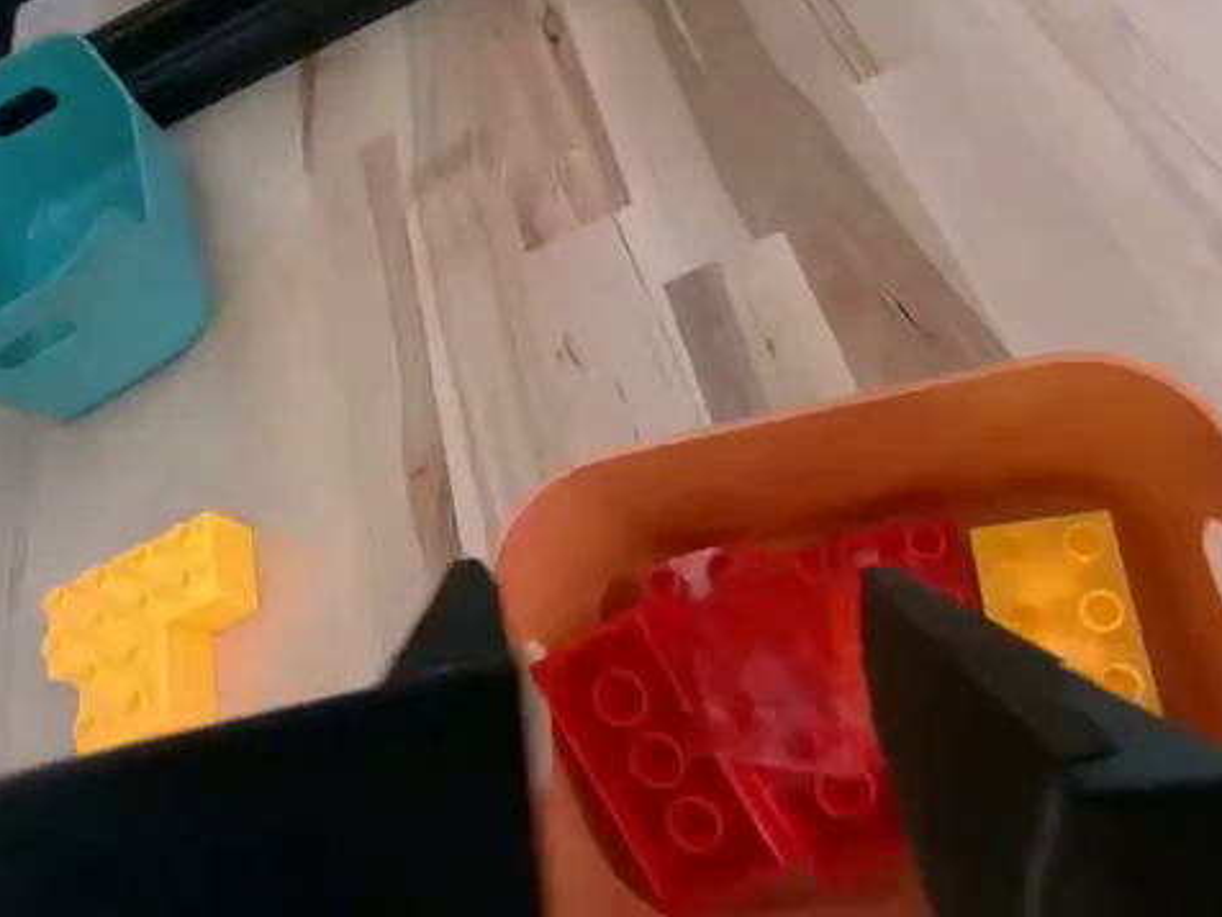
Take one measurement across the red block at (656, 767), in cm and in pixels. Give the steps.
True size ~ 2.7 cm
Endpoints: (598, 801), (705, 740)
Size in pixels = sqrt((705 - 598)**2 + (801 - 740)**2) = 123 px
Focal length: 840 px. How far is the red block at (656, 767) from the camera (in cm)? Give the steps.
Depth = focal length * true size / size in pixels = 840 * 2.7 / 123 = 18.4 cm
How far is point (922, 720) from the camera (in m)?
0.086
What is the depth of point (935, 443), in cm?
19.7
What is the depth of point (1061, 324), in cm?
23.7
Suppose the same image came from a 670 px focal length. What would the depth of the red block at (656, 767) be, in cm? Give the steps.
Depth = focal length * true size / size in pixels = 670 * 2.7 / 123 = 14.7 cm
